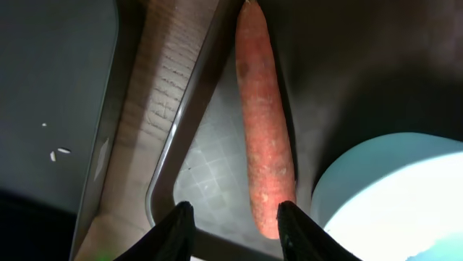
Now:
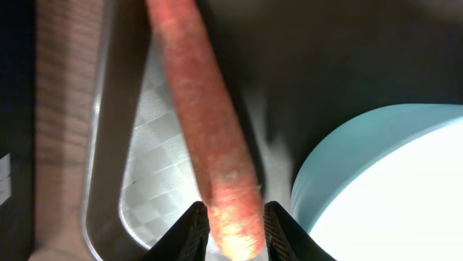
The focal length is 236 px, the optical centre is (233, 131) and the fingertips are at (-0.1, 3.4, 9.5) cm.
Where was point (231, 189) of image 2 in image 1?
[280, 182]
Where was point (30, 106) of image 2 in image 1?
[122, 100]
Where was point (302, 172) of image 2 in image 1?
[324, 177]
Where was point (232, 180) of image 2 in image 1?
[282, 175]
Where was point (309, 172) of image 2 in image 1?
[330, 178]
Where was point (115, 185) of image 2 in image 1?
[176, 169]
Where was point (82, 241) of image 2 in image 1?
[146, 210]
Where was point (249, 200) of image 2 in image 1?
[290, 191]
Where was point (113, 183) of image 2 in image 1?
[175, 167]
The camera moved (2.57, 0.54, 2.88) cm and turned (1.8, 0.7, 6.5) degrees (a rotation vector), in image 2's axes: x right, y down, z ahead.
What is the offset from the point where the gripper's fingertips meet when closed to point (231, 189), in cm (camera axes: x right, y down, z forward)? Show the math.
In image 1: (280, 182)
Lens distortion: small
Corrected for the turn = (280, 182) rotated by (-1.8, -0.7, -6.5) degrees = (283, 184)
Shift in x = 283 - 231 = 52 px
Pixels from centre = 283 - 233 = 50 px
Depth = (focal length * move right - pixels from centre * move ahead) / shift = (236 * 2.57 - 50 * 2.88) / 52 = (606.52 - 144) / 52 = 462.52 / 52 = 8.9 cm
Right of the camera = (x - centre x) * depth / focal length = (231 - 233) * 8.9 / 236 = -0.1 cm
Down from the camera = (y - centre y) * depth / focal length = (189 - 131) * 8.9 / 236 = 2.2 cm
From the fingertips = (right, down, depth) - fingertips = (-0.1, 2.2, 8.9) - (-0.1, 3.4, 9.5) = (0.0, -1.2, -0.6) cm
Between the fingers? maybe
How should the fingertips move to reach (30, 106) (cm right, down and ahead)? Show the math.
In image 1: (122, 100)
Lens distortion: small
Corrected for the turn = (122, 100) rotated by (-1.8, -0.7, -6.5) degrees = (116, 120)
Shift in x = 116 - 30 = 86 px
Pixels from centre = 116 - 233 = -117 px
Depth = (focal length * move right - pixels from centre * move ahead) / shift = (236 * 2.57 - (-117) * 2.88) / 86 = (606.52 - (-336.96)) / 86 = 943.48 / 86 = 11.0 cm
Right of the camera = (x - centre x) * depth / focal length = (30 - 233) * 11.0 / 236 = -9.5 cm
Down from the camera = (y - centre y) * depth / focal length = (106 - 131) * 11.0 / 236 = -1.2 cm
From the fingertips = (right, down, depth) - fingertips = (-9.5, -1.2, 11.0) - (-0.1, 3.4, 9.5) = (-9.4, -4.6, 1.5) cm
Between the fingers? no
